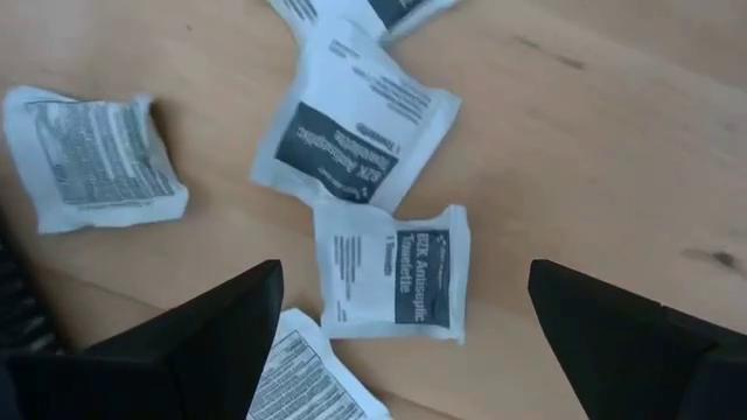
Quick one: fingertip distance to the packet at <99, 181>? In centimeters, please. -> 10.6
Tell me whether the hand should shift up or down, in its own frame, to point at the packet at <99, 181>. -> up
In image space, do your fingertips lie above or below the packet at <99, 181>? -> below
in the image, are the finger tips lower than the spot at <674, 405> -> no
